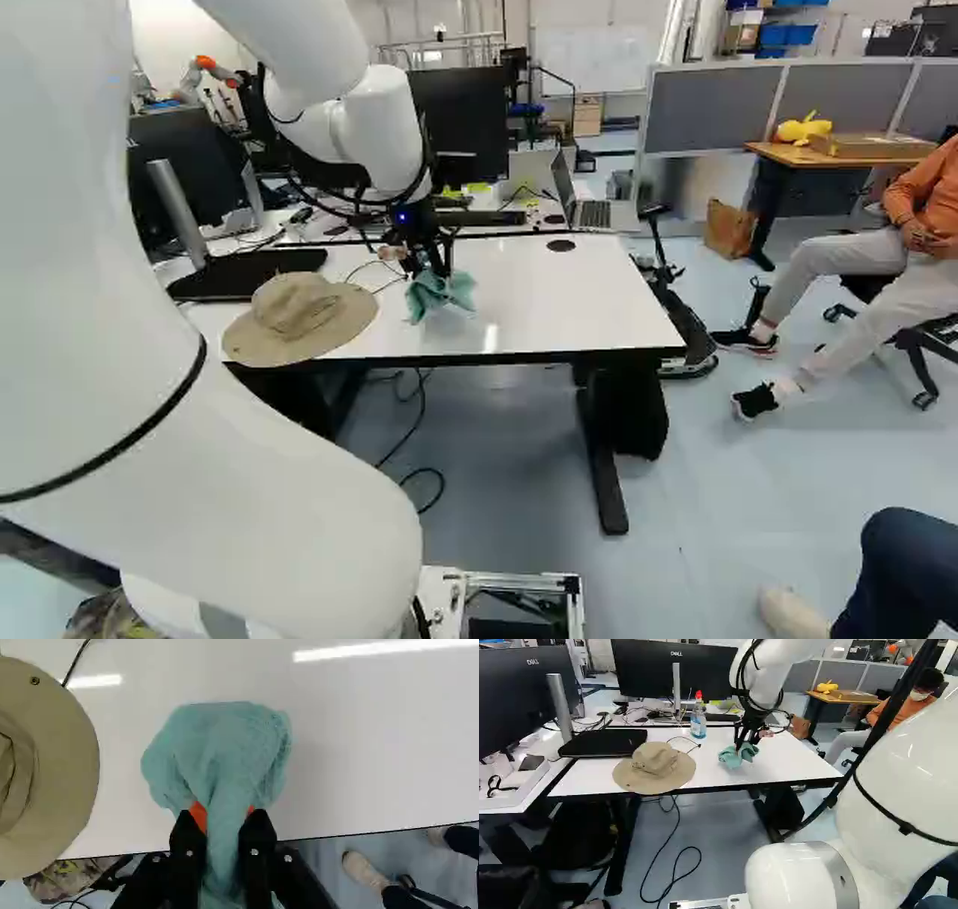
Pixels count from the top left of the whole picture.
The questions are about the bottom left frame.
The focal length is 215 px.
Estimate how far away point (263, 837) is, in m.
0.115
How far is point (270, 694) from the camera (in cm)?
29.0
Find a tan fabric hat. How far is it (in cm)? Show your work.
Position in the image: (60, 749)
Edges: (12, 658), (12, 879)
Apparent span = 879 − 658 = 221 px
True span ≈ 31.5 cm
Distance from the camera = focal length × true span / apparent span = 215 × 31.5 / 221 = 30.6 cm
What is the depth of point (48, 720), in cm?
29.9
